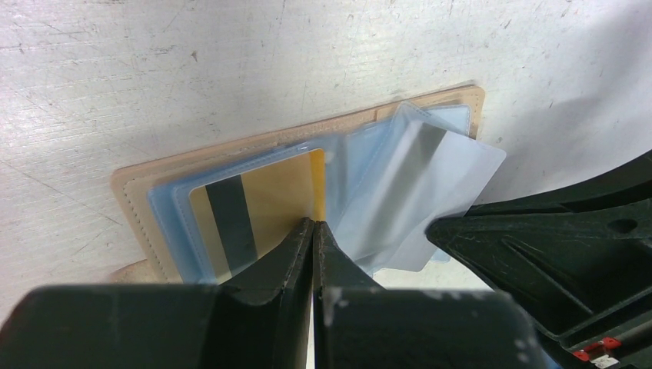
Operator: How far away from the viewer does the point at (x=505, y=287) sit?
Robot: ~6.7 inches
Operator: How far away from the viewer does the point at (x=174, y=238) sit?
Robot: ~5.1 inches
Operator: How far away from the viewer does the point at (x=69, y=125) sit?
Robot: ~3.8 inches
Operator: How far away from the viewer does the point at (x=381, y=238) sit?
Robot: ~7.0 inches
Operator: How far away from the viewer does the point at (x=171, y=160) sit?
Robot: ~4.6 inches
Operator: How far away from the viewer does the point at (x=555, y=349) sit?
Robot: ~6.2 inches
